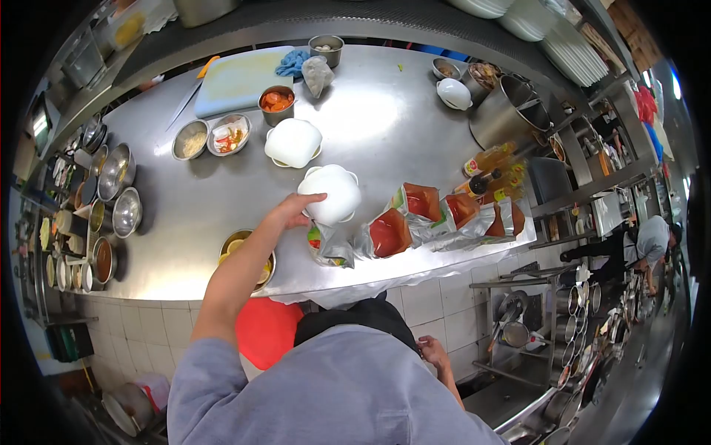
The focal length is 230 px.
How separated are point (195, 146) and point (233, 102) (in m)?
0.201

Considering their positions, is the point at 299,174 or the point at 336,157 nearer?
the point at 299,174

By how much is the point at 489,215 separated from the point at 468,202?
0.071 metres

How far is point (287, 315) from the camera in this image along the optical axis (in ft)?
2.915

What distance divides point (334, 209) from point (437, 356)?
503mm

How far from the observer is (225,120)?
1.829ft

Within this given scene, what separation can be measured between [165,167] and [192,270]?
38.8 cm

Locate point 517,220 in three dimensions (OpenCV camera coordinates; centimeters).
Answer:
(41.2, -1.0, 48.4)

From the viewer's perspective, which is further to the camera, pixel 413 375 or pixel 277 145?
pixel 277 145

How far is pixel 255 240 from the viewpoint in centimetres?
41.2

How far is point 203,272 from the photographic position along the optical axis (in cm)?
52.5

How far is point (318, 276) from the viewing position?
0.598m

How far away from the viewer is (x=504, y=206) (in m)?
0.516

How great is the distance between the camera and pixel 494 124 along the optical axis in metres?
0.685

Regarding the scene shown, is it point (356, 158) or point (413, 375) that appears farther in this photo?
point (356, 158)

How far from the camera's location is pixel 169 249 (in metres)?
0.518

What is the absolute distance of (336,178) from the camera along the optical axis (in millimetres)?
585

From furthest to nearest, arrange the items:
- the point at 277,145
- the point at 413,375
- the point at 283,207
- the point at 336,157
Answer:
the point at 336,157 > the point at 277,145 > the point at 283,207 > the point at 413,375

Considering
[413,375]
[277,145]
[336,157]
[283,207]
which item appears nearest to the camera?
[413,375]

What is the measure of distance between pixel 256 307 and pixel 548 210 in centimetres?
140.4

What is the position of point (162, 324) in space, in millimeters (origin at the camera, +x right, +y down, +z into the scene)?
(-1408, 720, 1058)

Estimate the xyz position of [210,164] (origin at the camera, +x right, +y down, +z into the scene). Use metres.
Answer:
(-0.474, -0.192, 0.600)

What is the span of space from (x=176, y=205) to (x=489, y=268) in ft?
6.588
